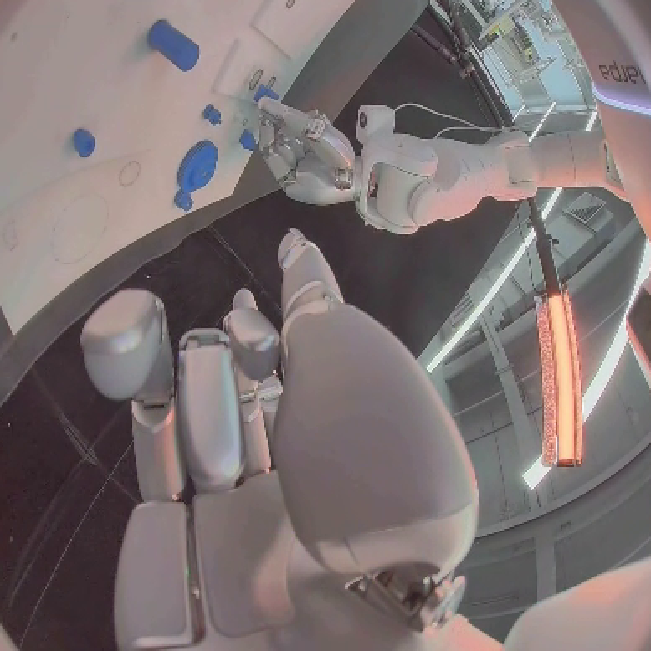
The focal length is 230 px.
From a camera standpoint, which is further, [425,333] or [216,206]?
[425,333]

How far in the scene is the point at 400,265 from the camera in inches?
46.59

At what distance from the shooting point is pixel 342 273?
118.6cm

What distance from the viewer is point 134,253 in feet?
0.74

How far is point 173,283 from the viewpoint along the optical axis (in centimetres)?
67.3

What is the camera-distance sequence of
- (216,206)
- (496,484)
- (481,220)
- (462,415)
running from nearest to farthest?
(216,206) < (481,220) < (496,484) < (462,415)

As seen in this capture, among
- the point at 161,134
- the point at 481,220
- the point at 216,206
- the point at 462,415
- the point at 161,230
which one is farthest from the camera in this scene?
the point at 462,415

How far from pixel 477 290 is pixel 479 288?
40mm

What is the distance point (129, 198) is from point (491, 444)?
3195mm

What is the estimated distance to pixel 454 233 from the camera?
3.691 feet

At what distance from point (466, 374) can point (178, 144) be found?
130.45 inches

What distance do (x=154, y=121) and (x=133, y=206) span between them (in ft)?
0.27

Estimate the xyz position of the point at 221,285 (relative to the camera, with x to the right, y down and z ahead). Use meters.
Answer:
(-0.413, -0.131, 0.835)

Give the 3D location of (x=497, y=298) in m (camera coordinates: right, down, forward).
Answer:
(2.607, -0.334, 2.841)

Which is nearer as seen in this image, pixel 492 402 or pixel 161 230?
pixel 161 230

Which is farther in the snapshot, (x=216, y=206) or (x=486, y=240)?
(x=486, y=240)

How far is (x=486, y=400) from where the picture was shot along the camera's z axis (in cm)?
233.0

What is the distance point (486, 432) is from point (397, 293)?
7.148 feet

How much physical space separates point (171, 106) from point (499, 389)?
3.18m

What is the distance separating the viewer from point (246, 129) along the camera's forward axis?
278 millimetres

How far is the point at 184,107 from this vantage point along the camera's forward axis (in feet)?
0.49

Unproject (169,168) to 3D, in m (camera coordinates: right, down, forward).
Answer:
(-0.172, -0.143, 0.191)

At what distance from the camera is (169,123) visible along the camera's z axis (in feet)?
0.48
